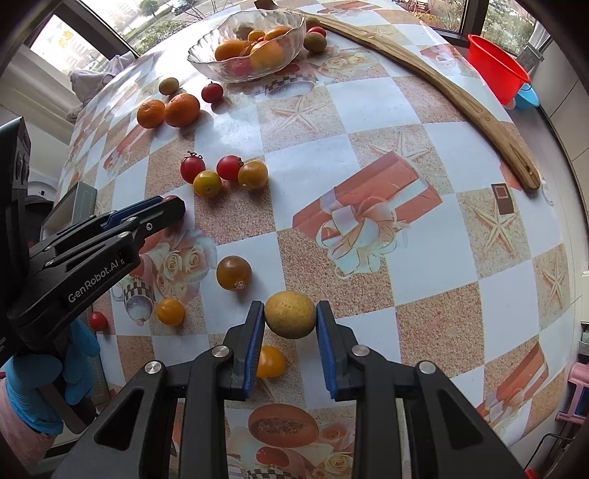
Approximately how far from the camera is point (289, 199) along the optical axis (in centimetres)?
15.4

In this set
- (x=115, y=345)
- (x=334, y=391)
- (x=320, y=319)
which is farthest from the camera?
(x=115, y=345)

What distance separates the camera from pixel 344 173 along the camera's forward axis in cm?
14.8

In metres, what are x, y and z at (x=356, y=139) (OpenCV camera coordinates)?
(0.050, -0.084, 0.149)

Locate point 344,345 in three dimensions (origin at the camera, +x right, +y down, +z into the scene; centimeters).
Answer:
(2.1, 3.5, 7.9)

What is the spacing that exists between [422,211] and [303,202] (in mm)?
82

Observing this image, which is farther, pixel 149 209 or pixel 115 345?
pixel 115 345

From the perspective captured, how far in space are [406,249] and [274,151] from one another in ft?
0.394

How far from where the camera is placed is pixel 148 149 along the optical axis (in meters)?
0.205

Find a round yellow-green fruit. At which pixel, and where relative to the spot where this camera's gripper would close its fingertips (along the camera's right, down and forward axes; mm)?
[290, 319], offset (0, -5, -26)

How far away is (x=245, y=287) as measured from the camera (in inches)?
5.98

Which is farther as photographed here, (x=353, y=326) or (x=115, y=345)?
(x=115, y=345)

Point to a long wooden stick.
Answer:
(460, 100)

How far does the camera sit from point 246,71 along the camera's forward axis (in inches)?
6.19

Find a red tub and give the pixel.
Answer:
[497,74]

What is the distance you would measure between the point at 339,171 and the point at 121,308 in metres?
0.240

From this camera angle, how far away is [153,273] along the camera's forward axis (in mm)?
174

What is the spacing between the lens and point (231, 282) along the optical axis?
0.137 meters

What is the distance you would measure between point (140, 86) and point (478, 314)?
0.534 metres

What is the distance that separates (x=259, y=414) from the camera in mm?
135
